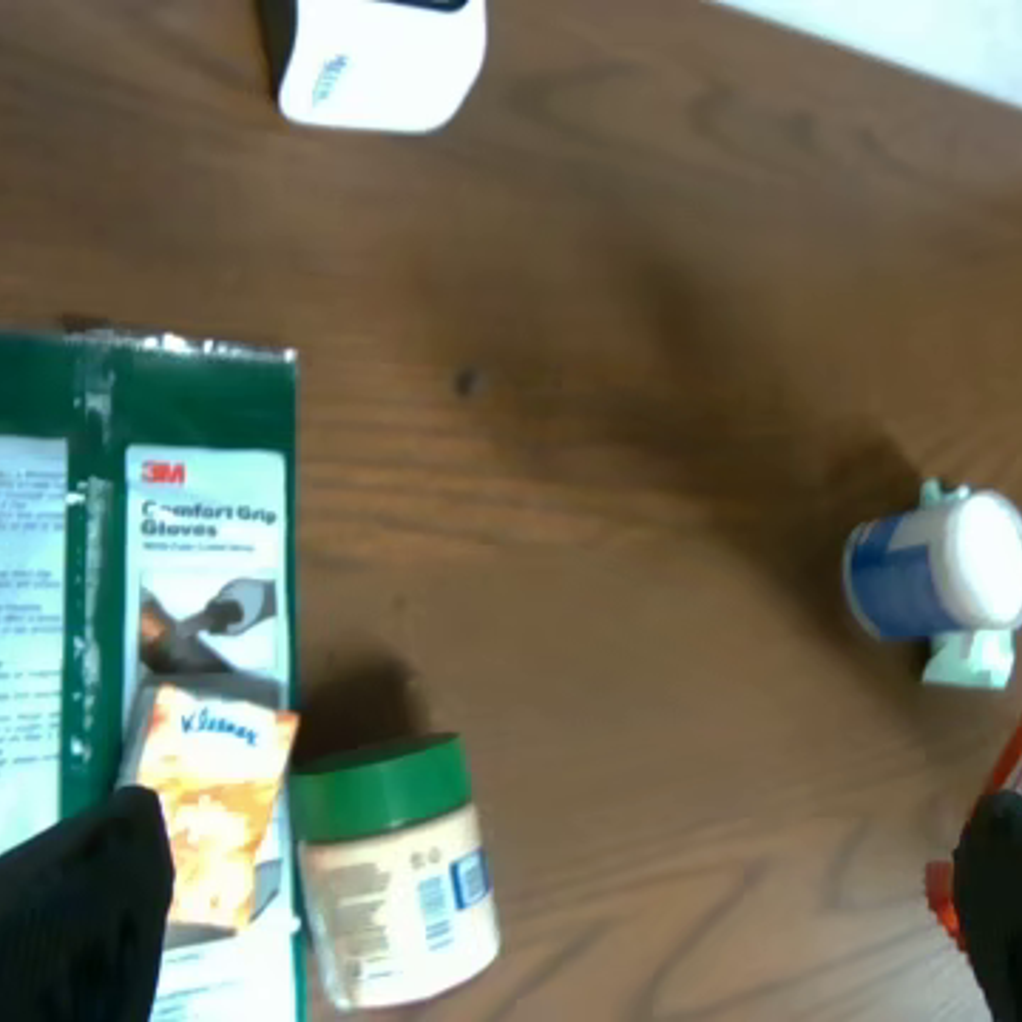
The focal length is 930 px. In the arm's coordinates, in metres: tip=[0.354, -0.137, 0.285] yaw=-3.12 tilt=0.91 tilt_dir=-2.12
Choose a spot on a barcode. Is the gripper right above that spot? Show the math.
Barcode: at (432, 892)
Spot straight below the gripper: (102, 785)
Offset right in the image ≈ 0.099 m
Offset up in the image ≈ -0.034 m
Image right, in the arm's axes = (cos(yaw), sin(yaw)) = (cos(-3.12), sin(-3.12)) = (-1.000, -0.022)
Image up, in the arm's axes = (-sin(yaw), cos(yaw)) = (0.022, -1.000)
Move = offset right × image right + offset up × image up = 0.099 × (-1.000, -0.022) + (-0.034) × (0.022, -1.000) = (-0.100, 0.032) m
New position = tip + move = (0.354, -0.137) + (-0.100, 0.032) = (0.254, -0.105) m
Distance to move = √((-0.100)² + 0.032²) = 0.105 m
Lined up (within 0.02 m)? 0.105 ≥ 0.02, so no
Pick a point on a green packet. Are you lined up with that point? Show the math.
Green packet: at (86, 572)
Spot straight below the gripper: (102, 785)
Offset right in the image ≈ -0.016 m
Offset up in the image ≈ 0.074 m
Image right, in the arm's axes = (cos(yaw), sin(yaw)) = (cos(-3.12), sin(-3.12)) = (-1.000, -0.022)
Image up, in the arm's axes = (-sin(yaw), cos(yaw)) = (0.022, -1.000)
Move = offset right × image right + offset up × image up = -0.016 × (-1.000, -0.022) + 0.074 × (0.022, -1.000) = (0.018, -0.074) m
New position = tip + move = (0.354, -0.137) + (0.018, -0.074) = (0.372, -0.211) m
Distance to move = √(0.018² + (-0.074)²) = 0.076 m
Lined up (within 0.02 m)? 0.076 ≥ 0.02, so no
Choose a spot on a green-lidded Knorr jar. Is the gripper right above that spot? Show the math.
Green-lidded Knorr jar: at (381, 796)
Spot straight below the gripper: (102, 785)
Offset right in the image ≈ 0.081 m
Offset up in the image ≈ -0.002 m
Image right, in the arm's axes = (cos(yaw), sin(yaw)) = (cos(-3.12), sin(-3.12)) = (-1.000, -0.022)
Image up, in the arm's axes = (-sin(yaw), cos(yaw)) = (0.022, -1.000)
Move = offset right × image right + offset up × image up = 0.081 × (-1.000, -0.022) + (-0.002) × (0.022, -1.000) = (-0.081, 0.000) m
New position = tip + move = (0.354, -0.137) + (-0.081, 0.000) = (0.273, -0.137) m
Distance to move = √((-0.081)² + 0.000²) = 0.081 m
Lined up (within 0.02 m)? 0.081 ≥ 0.02, so no
